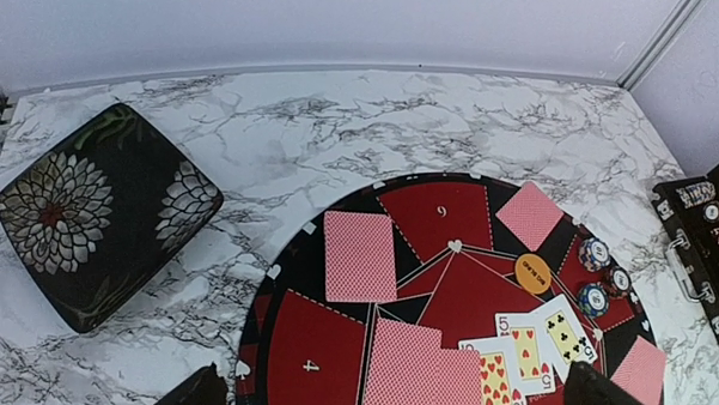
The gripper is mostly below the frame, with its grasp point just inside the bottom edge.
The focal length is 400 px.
Camera distance of the orange disc at pixel <532, 271>, in cm? Number only. 42.9
Tell me how much farther the gripper must advance to line up with the red-backed card at pixel <360, 264>. Give it in cm. Number only. 25.6
How much do the fingers need to go left or right to get in line with the red-backed card at pixel <360, 264>, in cm? 3.0 to the left
